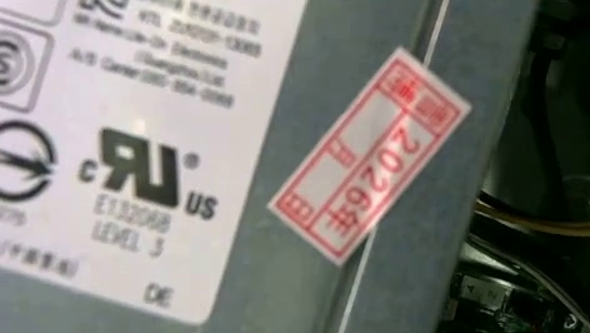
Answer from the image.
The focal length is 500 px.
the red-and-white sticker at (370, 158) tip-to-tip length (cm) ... 1.5
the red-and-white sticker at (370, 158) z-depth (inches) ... 1.4
